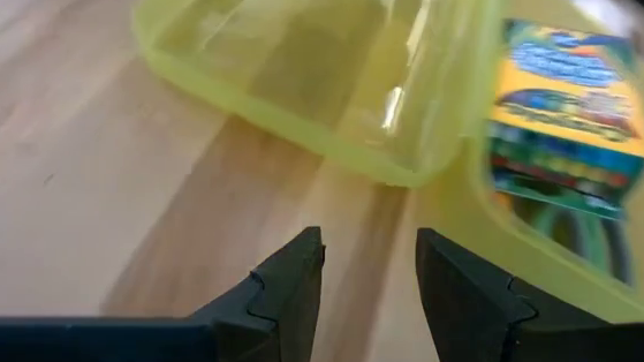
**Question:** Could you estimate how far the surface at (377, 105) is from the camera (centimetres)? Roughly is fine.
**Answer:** 19 centimetres

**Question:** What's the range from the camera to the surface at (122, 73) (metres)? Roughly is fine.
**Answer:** 0.15 metres

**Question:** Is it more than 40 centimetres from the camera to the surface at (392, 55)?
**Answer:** no

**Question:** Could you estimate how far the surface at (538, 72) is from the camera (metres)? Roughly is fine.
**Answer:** 0.18 metres

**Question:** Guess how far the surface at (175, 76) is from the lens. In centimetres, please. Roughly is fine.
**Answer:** 16 centimetres

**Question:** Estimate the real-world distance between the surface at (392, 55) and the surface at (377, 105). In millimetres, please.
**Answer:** 44 millimetres

